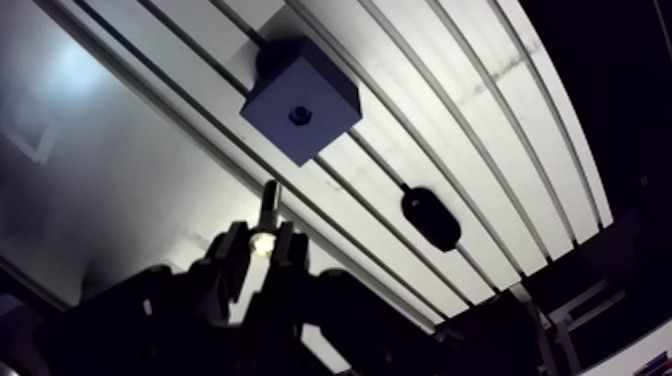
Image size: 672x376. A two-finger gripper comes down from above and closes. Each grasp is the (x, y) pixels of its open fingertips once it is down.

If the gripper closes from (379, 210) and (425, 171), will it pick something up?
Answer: No

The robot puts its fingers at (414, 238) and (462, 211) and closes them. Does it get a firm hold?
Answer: Yes

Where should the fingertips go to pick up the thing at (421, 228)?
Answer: [[411, 237], [457, 203]]

